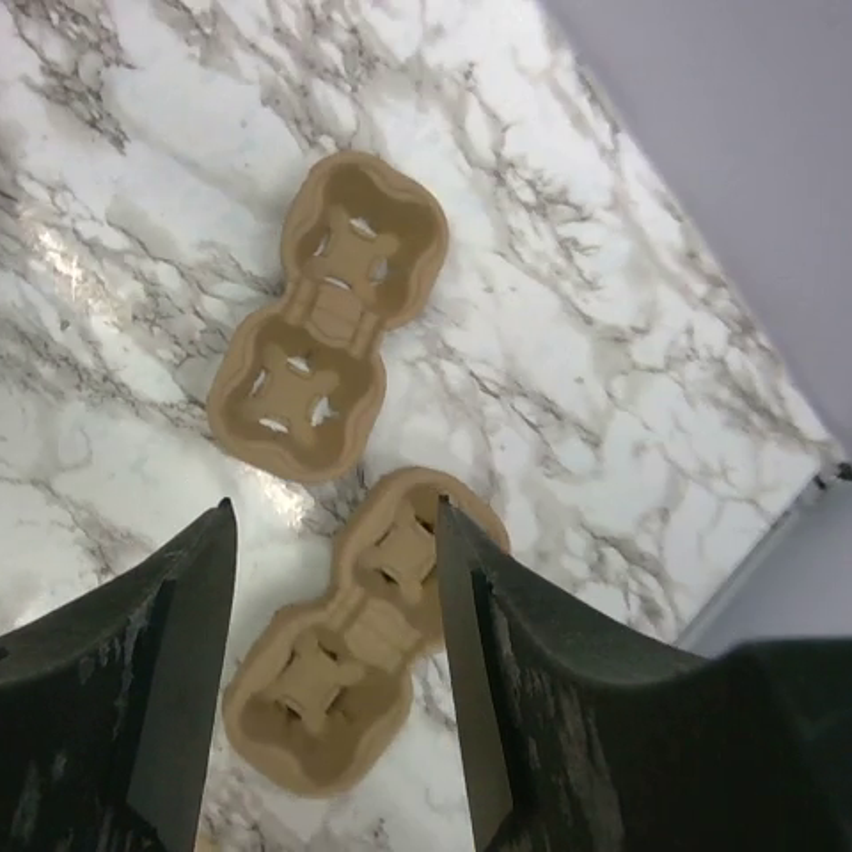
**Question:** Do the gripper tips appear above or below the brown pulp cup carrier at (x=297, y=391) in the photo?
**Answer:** below

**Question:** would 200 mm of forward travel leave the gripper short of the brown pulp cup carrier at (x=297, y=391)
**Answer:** yes

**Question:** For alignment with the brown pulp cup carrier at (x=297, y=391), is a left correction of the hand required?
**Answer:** yes

